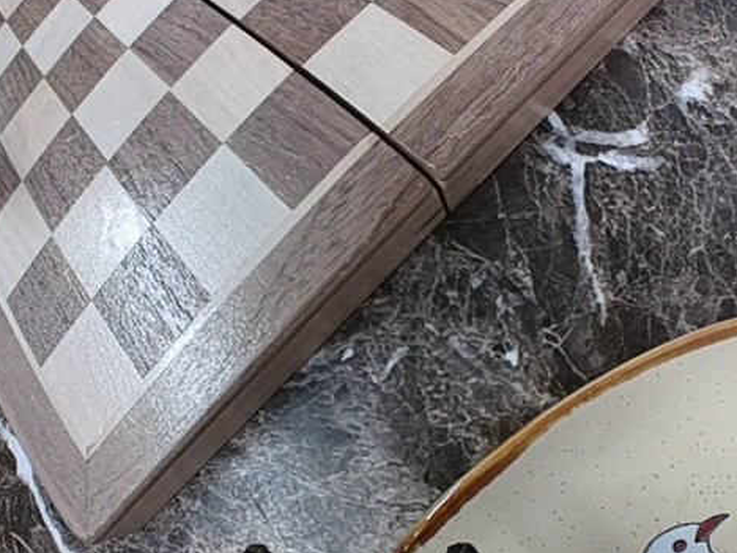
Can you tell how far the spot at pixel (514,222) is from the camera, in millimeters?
Approximately 143mm.
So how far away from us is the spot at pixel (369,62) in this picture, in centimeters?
Approximately 13cm.
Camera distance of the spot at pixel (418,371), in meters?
It's roughly 0.14m from the lens.
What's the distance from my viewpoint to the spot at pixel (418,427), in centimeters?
I'd estimate 14cm.
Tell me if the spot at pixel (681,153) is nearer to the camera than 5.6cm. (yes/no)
no
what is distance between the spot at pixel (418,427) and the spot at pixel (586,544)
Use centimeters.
The distance is about 5cm.
